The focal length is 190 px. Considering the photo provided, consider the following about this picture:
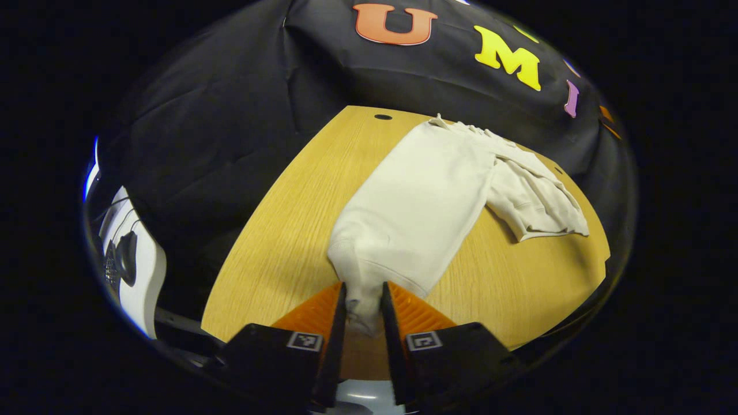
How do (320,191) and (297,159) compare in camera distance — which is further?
(297,159)

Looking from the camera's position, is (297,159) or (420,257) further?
(297,159)

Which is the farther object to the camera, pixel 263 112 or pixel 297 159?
pixel 263 112

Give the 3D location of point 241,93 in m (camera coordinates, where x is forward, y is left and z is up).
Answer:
(0.370, 0.410, 0.435)

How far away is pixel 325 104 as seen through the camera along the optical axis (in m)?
0.609

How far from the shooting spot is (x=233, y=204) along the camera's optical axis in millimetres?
587

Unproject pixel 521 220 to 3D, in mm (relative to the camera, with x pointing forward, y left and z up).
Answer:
(182, -205, -14)

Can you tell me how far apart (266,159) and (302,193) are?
1.820 feet

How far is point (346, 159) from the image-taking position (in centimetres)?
29.5

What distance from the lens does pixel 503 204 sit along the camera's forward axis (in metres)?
0.204

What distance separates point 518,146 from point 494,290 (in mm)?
751

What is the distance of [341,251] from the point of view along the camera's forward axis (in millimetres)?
158

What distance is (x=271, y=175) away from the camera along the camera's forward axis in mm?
697

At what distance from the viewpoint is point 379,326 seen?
4.65 inches

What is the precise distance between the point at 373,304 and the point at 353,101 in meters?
0.737

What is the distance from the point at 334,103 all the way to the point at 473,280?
0.762 meters

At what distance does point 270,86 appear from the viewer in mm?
444
